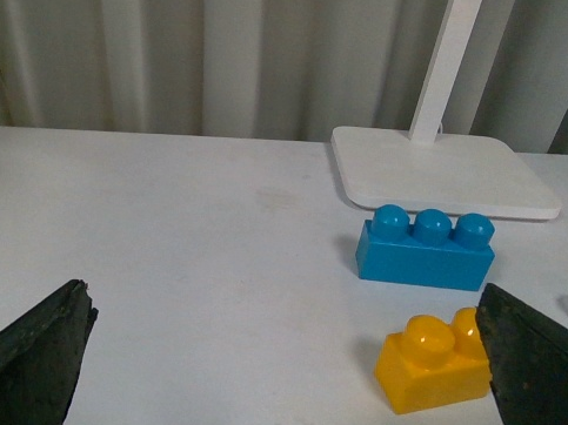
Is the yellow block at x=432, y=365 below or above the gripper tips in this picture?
Below

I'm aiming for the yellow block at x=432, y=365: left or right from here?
Right

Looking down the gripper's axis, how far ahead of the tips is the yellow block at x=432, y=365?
10.0 cm

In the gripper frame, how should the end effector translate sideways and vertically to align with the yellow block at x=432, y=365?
Right: 9.8 cm and down: 13.4 cm

